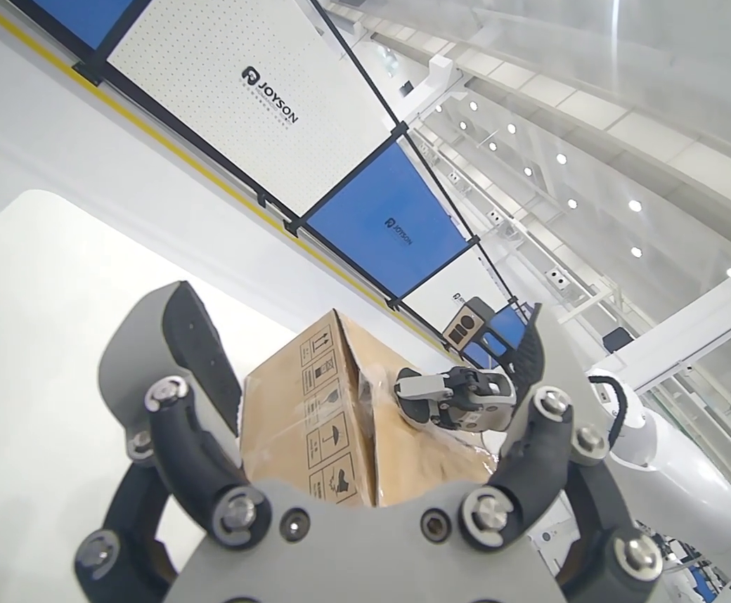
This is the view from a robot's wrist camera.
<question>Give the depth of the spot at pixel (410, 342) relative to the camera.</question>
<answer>roughly 340.2 centimetres</answer>
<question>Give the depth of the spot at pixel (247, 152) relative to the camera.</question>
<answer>roughly 212.6 centimetres</answer>
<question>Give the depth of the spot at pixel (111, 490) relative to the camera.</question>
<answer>roughly 25.9 centimetres</answer>
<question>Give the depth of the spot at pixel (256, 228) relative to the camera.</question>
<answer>roughly 216.6 centimetres</answer>
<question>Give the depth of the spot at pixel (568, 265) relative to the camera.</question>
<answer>roughly 802.0 centimetres</answer>
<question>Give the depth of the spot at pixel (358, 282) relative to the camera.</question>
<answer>roughly 315.8 centimetres</answer>
